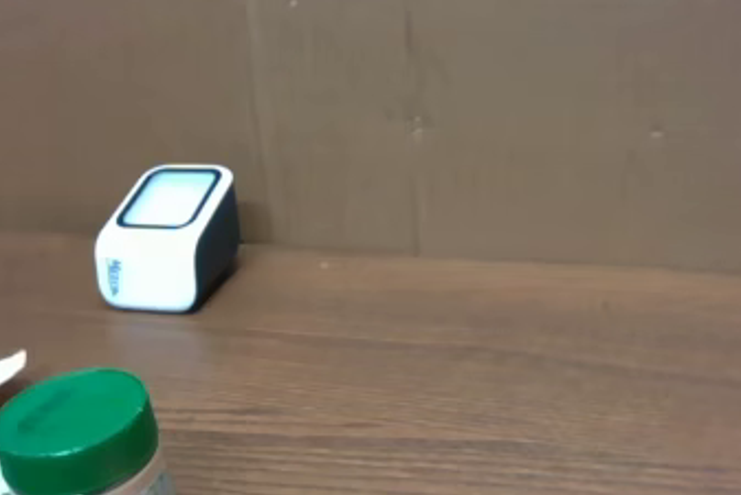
- If a spotlight crossed the photo starting at the right edge, would it light the jar before or after lighting the centre?
= after
- If a curtain were drawn across the photo starting from the left edge, would the jar be hidden before the centre is?
= yes
- Which side edge of the image, right or left, would the white barcode scanner reach if pushed sideways along the longest route out?
= right
